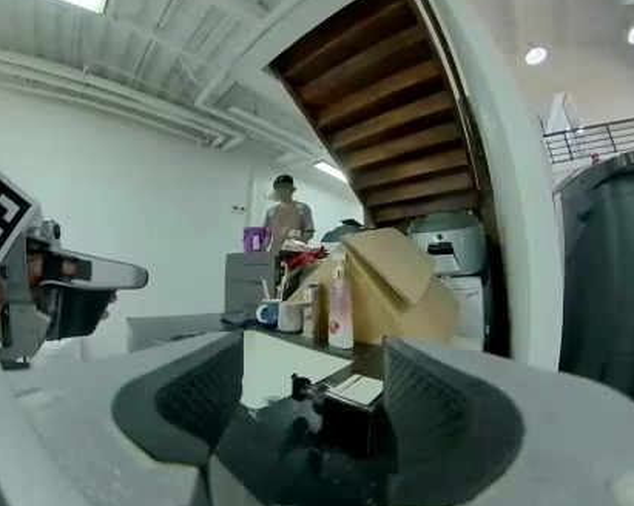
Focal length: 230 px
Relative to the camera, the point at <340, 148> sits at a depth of 2.12 m.
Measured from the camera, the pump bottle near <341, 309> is 0.63 m away.
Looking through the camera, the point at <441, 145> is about 1.74 m away.
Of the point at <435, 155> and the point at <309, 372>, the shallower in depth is the point at <309, 372>.
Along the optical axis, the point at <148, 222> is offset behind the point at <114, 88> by 0.70 m.
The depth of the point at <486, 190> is 1.96 m.
